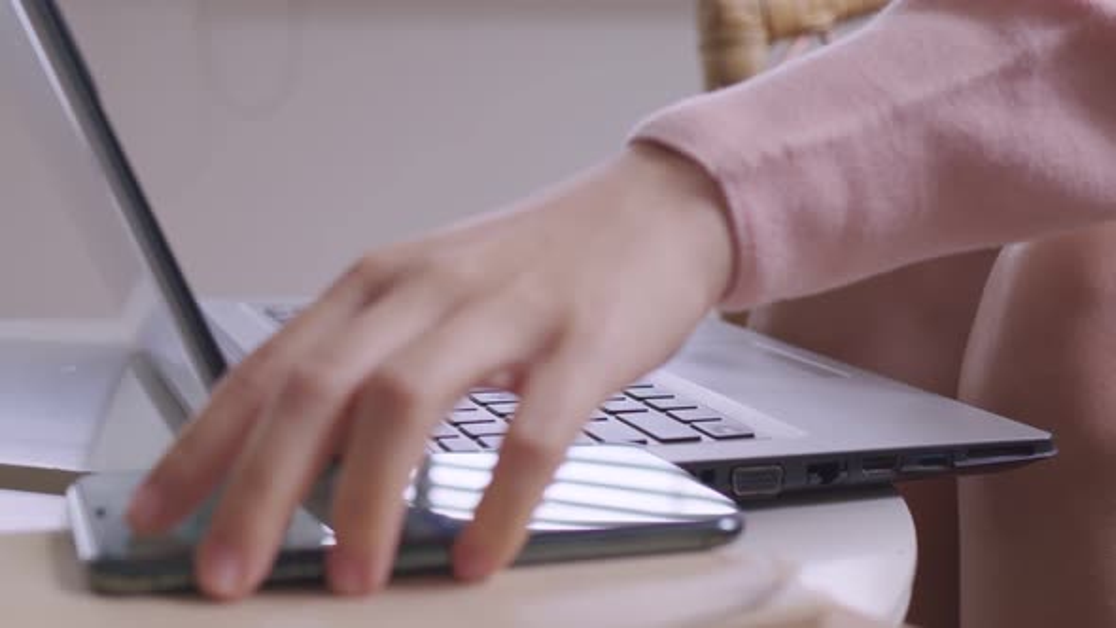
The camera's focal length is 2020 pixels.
<question>What size is the smartphone at x=435, y=513 along its longest edge?</question>
<answer>Approximately 0.145 metres.</answer>
<question>checking depth order, the laptop keyboard at x=604, y=424 or the smartphone at x=435, y=513 nearer the camera?</question>
<answer>Looks like the smartphone.</answer>
<question>What's the distance from my viewpoint to the laptop key at x=661, y=428?</question>
<answer>Looks like 0.576 metres.</answer>
